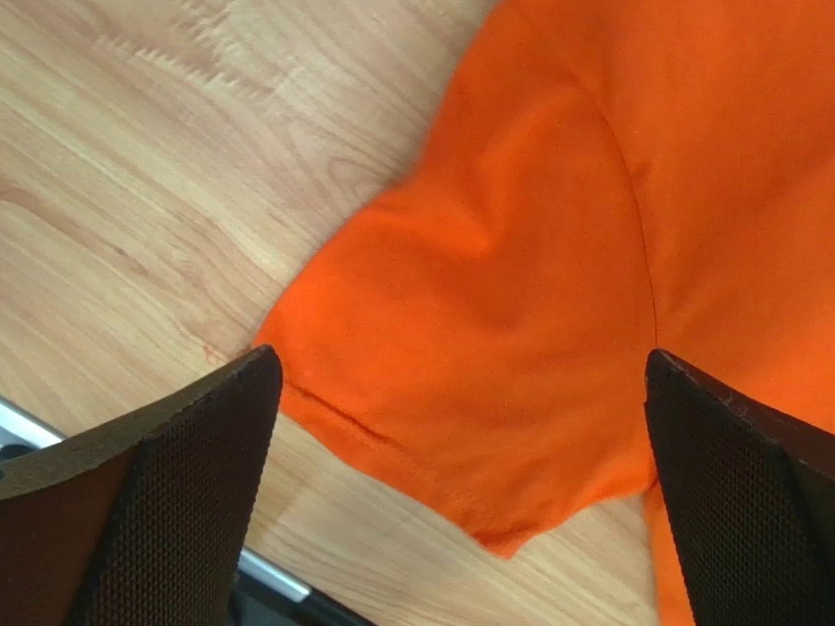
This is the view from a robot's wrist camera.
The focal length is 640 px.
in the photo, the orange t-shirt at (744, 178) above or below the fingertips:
above
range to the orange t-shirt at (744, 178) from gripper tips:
6.0 inches
